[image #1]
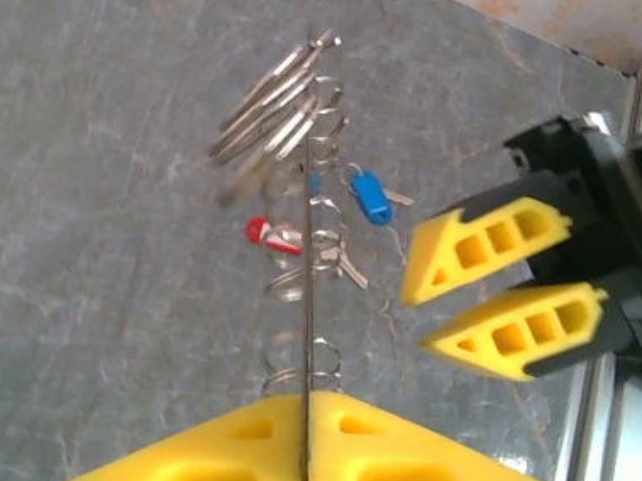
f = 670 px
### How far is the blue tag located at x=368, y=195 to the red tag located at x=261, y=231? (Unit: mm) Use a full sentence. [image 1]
The 3D distance between the blue tag located at x=368, y=195 and the red tag located at x=261, y=231 comes to 93 mm.

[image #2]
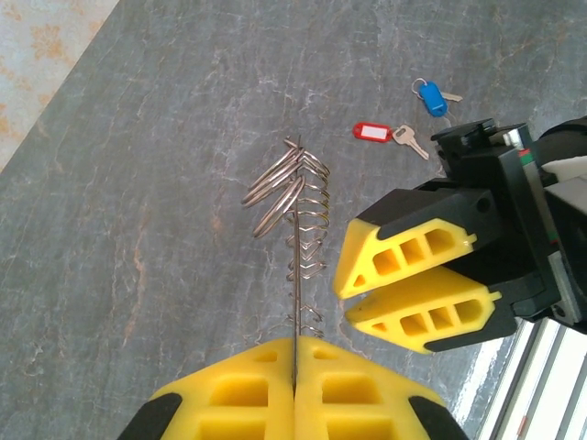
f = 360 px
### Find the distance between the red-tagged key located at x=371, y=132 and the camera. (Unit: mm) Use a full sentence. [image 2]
The z-distance from the camera to the red-tagged key located at x=371, y=132 is 452 mm.

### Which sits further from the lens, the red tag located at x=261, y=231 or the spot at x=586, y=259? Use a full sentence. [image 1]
Of the spot at x=586, y=259 and the red tag located at x=261, y=231, the more distant from the viewpoint is the red tag located at x=261, y=231.

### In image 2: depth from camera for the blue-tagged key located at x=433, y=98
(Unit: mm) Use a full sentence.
Relative to the camera, the blue-tagged key located at x=433, y=98 sits at a depth of 446 mm.

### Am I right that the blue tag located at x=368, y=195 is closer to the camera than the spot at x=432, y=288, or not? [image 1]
Nope.

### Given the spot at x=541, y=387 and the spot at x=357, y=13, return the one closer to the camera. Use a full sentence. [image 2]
Comparing the spot at x=541, y=387 and the spot at x=357, y=13, the smaller distance from the camera belongs to the spot at x=541, y=387.

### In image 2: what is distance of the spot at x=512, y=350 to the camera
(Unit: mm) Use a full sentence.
The distance from the camera to the spot at x=512, y=350 is 372 mm.

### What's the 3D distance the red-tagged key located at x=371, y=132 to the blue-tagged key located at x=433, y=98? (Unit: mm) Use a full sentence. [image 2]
The distance separating the red-tagged key located at x=371, y=132 and the blue-tagged key located at x=433, y=98 is roughly 86 mm.

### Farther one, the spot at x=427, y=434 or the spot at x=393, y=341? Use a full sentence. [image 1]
Of the two, the spot at x=427, y=434 and the spot at x=393, y=341, the farther is the spot at x=393, y=341.

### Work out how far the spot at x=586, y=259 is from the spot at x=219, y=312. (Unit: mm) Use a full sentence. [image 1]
The distance of the spot at x=586, y=259 from the spot at x=219, y=312 is about 261 mm.

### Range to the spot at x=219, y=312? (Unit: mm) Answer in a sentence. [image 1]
The distance between the camera and the spot at x=219, y=312 comes out to 458 mm.

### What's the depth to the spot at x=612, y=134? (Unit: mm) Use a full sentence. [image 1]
The z-distance from the camera to the spot at x=612, y=134 is 250 mm.

